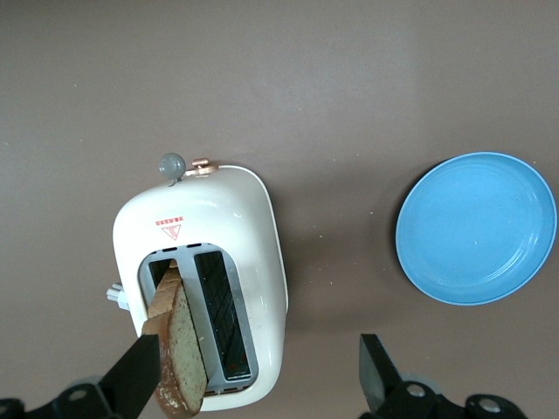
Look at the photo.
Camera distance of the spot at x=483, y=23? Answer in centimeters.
approx. 38.9 cm

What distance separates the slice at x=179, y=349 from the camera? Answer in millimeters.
approx. 264 mm

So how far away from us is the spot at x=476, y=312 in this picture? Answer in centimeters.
approx. 46.8 cm

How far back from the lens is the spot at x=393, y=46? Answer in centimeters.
approx. 39.7 cm

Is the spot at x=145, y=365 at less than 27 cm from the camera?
yes

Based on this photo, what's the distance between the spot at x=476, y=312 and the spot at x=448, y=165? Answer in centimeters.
approx. 21.5 cm

